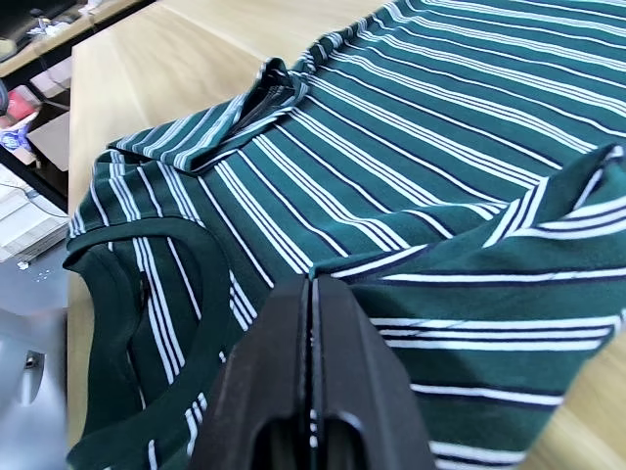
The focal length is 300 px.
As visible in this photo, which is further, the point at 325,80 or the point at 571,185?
the point at 325,80

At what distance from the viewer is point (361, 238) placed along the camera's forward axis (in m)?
0.140

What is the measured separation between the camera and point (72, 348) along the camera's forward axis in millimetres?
162

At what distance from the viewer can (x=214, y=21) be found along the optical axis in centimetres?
46.7

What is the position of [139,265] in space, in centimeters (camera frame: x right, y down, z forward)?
(-10.2, 0.7, 17.4)

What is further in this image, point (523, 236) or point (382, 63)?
point (382, 63)

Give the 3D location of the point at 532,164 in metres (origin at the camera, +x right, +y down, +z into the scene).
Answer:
(0.108, -0.044, 0.146)

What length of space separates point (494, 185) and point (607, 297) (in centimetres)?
6.9

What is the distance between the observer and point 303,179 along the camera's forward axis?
185 mm

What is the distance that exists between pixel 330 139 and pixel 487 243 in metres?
0.128

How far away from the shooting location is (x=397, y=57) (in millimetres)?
241

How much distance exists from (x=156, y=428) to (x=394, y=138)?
191 mm

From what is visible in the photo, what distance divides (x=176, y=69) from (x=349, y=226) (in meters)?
0.382

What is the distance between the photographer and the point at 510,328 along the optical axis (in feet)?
0.328

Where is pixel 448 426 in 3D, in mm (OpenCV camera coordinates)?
(42, 54, 94)

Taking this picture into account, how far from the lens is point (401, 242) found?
129mm

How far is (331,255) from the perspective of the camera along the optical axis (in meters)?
0.140

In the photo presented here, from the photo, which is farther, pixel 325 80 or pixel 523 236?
pixel 325 80

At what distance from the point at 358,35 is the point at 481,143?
19.0 cm

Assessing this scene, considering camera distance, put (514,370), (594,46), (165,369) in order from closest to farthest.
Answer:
(514,370) < (165,369) < (594,46)

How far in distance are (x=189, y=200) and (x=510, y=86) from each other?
214mm

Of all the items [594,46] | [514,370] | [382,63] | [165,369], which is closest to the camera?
[514,370]

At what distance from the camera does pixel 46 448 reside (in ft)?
0.436
